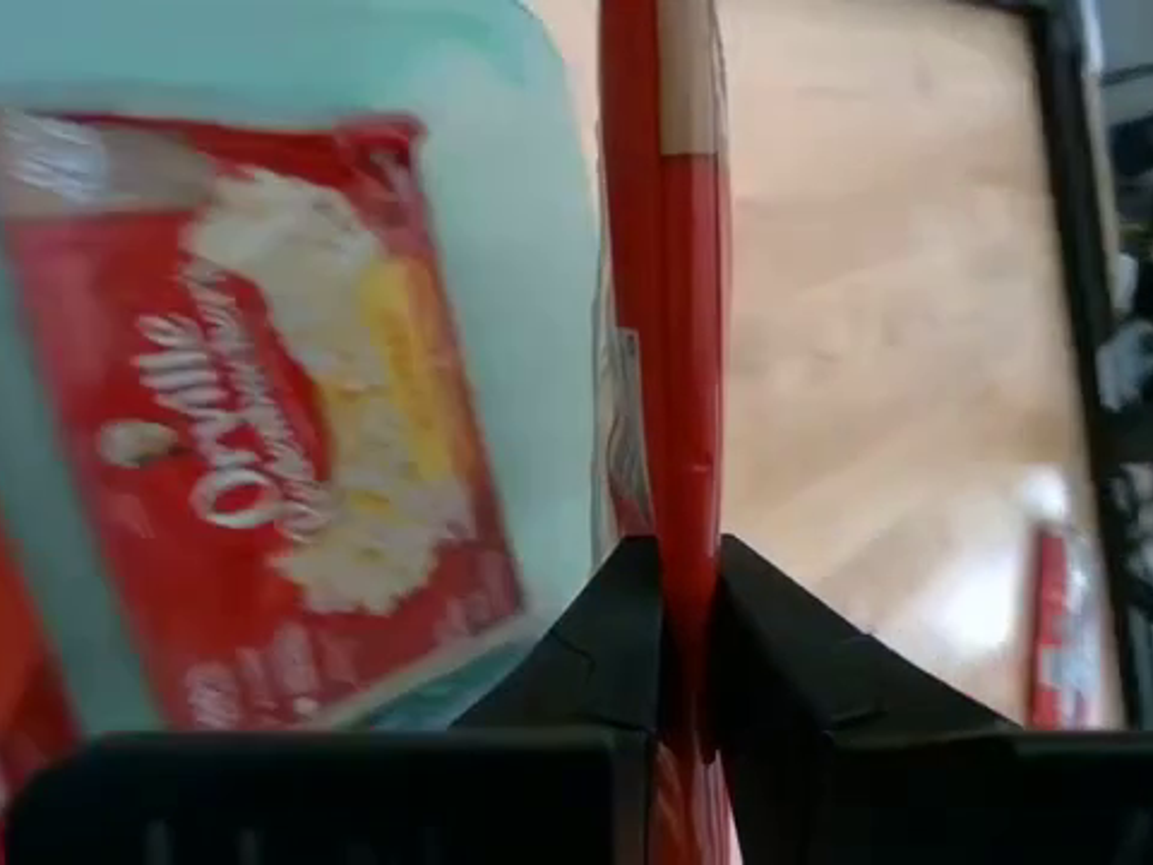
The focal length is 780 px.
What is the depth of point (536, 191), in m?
0.27
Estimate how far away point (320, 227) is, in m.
0.20
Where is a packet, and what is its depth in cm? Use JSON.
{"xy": [224, 253], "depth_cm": 18.7}
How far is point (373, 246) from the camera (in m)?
0.22
